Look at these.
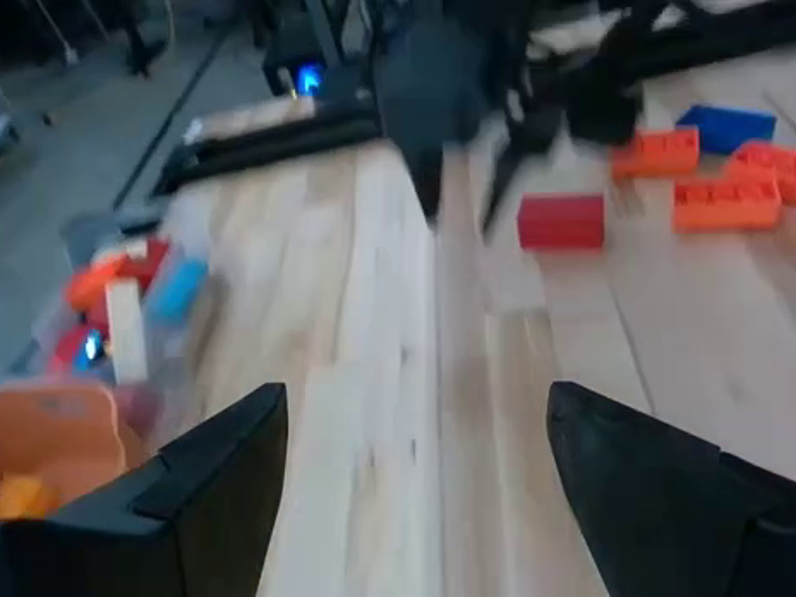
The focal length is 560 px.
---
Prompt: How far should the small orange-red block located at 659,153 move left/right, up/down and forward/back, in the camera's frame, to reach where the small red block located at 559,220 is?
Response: 3.6 inches to the left, 2.3 inches down, 1.2 inches back

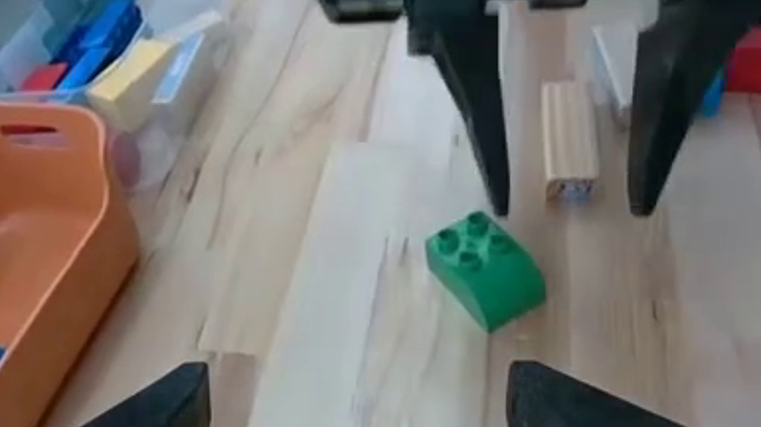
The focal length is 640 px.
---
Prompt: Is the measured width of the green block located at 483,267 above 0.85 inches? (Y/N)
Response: Y

